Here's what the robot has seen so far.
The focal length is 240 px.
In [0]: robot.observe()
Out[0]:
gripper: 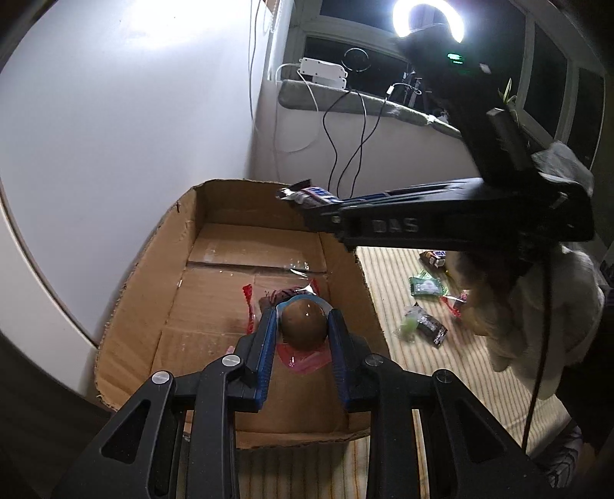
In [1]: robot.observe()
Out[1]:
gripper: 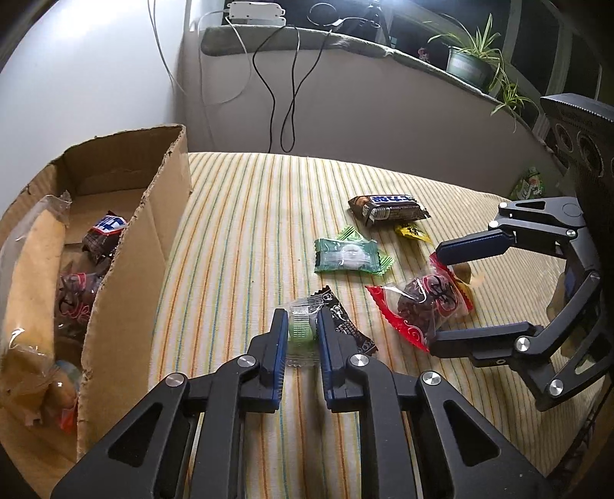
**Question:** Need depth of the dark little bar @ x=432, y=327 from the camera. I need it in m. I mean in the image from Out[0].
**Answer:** 0.214

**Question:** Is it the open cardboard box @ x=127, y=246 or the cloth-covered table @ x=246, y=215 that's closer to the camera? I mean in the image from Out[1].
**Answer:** open cardboard box

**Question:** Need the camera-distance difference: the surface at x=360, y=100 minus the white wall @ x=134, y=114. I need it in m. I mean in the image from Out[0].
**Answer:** 0.389

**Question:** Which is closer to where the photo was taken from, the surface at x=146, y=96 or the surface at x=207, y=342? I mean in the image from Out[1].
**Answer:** surface at x=207, y=342

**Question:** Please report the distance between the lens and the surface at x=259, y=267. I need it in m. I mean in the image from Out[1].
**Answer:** 0.155

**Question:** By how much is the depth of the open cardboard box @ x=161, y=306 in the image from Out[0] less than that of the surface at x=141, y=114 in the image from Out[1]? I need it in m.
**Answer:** 0.113

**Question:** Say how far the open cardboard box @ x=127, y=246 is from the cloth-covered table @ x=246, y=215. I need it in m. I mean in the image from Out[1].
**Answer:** 0.115

